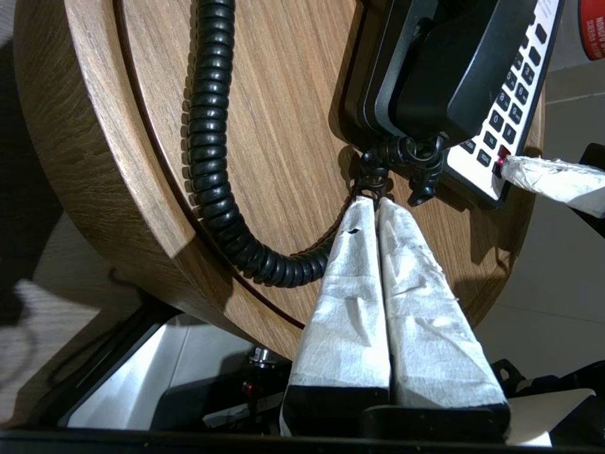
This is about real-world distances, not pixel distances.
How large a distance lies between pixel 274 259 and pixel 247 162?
0.048 m

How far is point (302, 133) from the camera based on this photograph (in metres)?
0.216

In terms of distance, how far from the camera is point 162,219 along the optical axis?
17.4cm

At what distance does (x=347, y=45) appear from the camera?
22.5cm

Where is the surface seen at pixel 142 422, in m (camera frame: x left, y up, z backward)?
(0.172, -0.211, -0.450)

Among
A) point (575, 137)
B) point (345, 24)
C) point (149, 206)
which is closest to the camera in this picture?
point (149, 206)

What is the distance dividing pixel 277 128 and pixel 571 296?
0.974m

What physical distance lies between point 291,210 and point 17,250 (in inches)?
25.44

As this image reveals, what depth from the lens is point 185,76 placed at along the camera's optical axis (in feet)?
0.565

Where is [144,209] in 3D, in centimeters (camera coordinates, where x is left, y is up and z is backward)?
(6.3, 0.7, -16.8)

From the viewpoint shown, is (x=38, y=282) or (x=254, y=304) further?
(x=38, y=282)

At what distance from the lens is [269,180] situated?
8.17 inches

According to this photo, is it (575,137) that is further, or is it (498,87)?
(575,137)

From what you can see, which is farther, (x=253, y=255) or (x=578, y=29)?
(x=578, y=29)

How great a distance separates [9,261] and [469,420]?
78.4cm

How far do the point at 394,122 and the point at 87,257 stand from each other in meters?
0.694

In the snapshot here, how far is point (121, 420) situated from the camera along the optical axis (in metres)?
0.435

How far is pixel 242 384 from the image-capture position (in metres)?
0.520

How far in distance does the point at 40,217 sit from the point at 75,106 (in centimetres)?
63.0

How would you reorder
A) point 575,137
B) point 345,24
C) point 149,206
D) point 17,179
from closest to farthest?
1. point 149,206
2. point 345,24
3. point 17,179
4. point 575,137

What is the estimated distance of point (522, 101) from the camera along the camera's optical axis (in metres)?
0.273

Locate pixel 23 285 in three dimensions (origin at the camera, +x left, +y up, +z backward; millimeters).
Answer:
(452, -95, -694)

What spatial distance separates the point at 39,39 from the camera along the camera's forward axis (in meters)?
0.172
